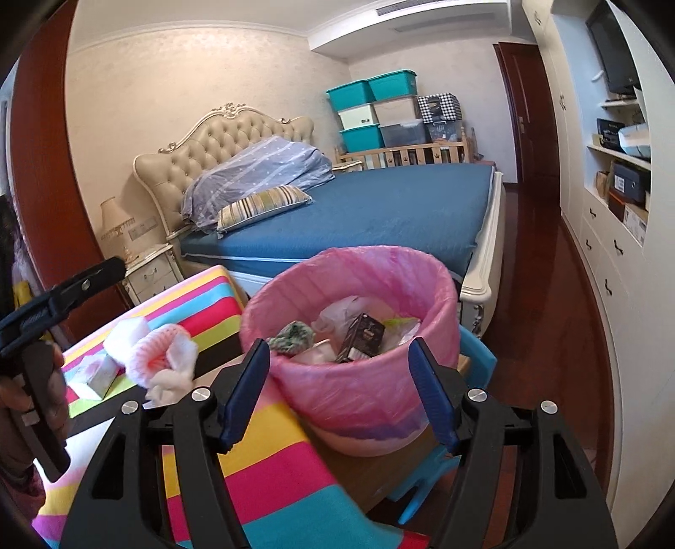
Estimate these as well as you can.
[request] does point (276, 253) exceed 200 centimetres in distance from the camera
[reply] No.
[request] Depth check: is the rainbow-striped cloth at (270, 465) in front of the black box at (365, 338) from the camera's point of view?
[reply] Yes.
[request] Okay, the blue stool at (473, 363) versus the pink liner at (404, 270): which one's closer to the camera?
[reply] pink liner
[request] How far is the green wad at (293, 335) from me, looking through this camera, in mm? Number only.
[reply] 308
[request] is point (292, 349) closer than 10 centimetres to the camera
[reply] No.
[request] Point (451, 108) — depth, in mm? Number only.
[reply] 2159
